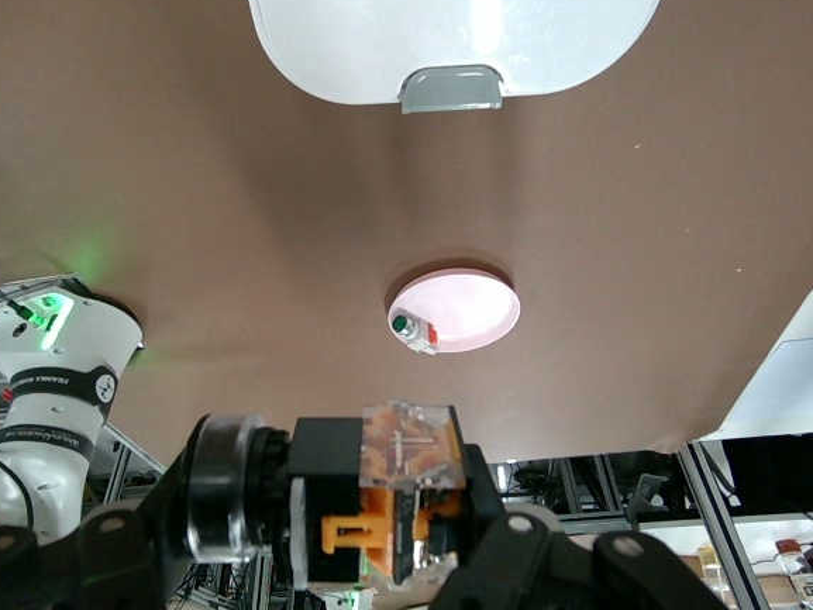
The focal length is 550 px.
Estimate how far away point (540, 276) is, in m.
0.73
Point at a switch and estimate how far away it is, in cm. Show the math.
Pixel: (414, 331)
Opposite edges: (391, 321), (437, 344)
Size in the image = √((437 − 391)² + (344 − 321)²) = 51 px
Physical size ≈ 7.9 cm
Distance from the camera = focal length × physical size / size in the image = 550 × 7.9 / 51 = 85.2 cm
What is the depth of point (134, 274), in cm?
72.3
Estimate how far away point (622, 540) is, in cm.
10.5
